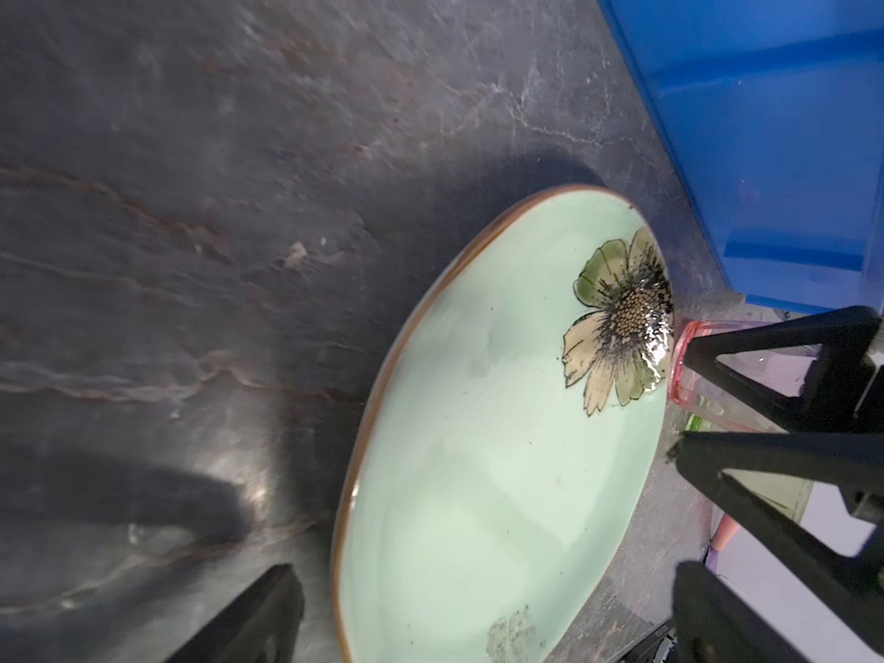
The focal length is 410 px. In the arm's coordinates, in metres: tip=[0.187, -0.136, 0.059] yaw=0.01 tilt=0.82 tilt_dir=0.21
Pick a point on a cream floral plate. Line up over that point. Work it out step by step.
Cream floral plate: at (504, 449)
Spot straight below the gripper: (389, 520)
Error right in the image ≈ 0.057 m
Error up in the image ≈ -0.005 m, ignoring height (the point only appears above the landing spot because of the viewpoint)
Image right, in the arm's axes = (cos(yaw), sin(yaw)) = (cos(0.01), sin(0.01)) = (1.000, 0.010)
Image up, in the arm's axes = (-sin(yaw), cos(yaw)) = (-0.010, 1.000)
Move = error right · image right + error up · image up = 0.057 · (1.000, 0.010) + (-0.005) · (-0.010, 1.000) = (0.057, -0.004) m
Goal = tip + move = (0.187, -0.136) + (0.057, -0.004) = (0.244, -0.140) m
Length of the move = √(0.057² + (-0.004)²) = 0.057 m
Lined up already (within 0.02 m)? 0.057 ≥ 0.02, so no
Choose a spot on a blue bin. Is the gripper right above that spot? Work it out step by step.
Blue bin: at (794, 94)
Spot straight below the gripper: (389, 520)
Error right in the image ≈ 0.140 m
Error up in the image ≈ 0.114 m
Image right, in the arm's axes = (cos(yaw), sin(yaw)) = (cos(0.01), sin(0.01)) = (1.000, 0.010)
Image up, in the arm's axes = (-sin(yaw), cos(yaw)) = (-0.010, 1.000)
Move = error right · image right + error up · image up = 0.140 · (1.000, 0.010) + 0.114 · (-0.010, 1.000) = (0.139, 0.115) m
Goal = tip + move = (0.187, -0.136) + (0.139, 0.115) = (0.326, -0.021) m
Length of the move = √(0.139² + 0.115²) = 0.180 m
Lined up (within 0.02 m)? 0.180 ≥ 0.02, so no
